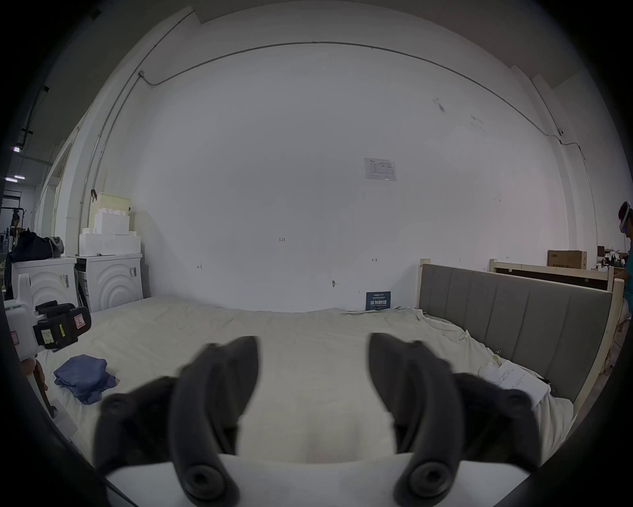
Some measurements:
The spot at 256,227 closer than 2 m to the lens? (Y/N) -> Y
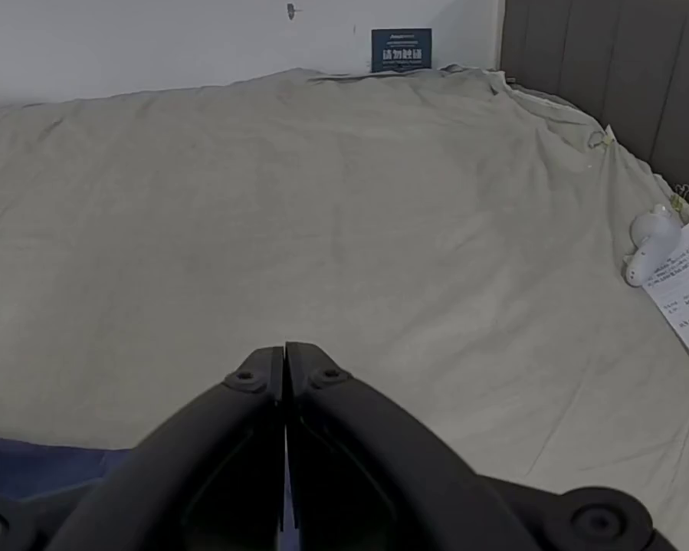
The spot at 156,478 closer than 0.03 m to the lens? (Y/N) -> N
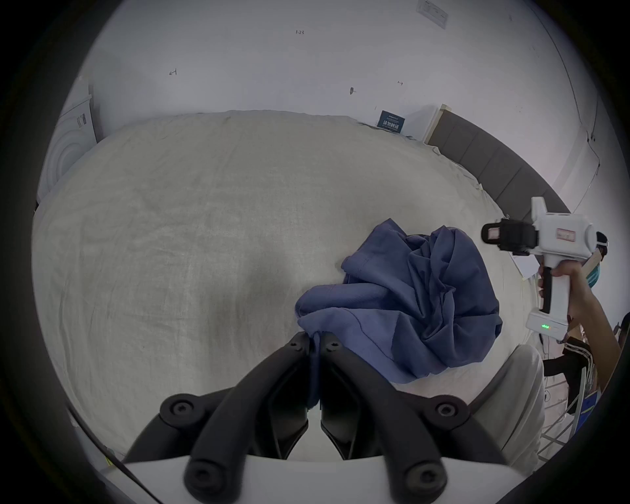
The spot at 155,262 closer than 0.43 m to the lens? (Y/N) -> Y
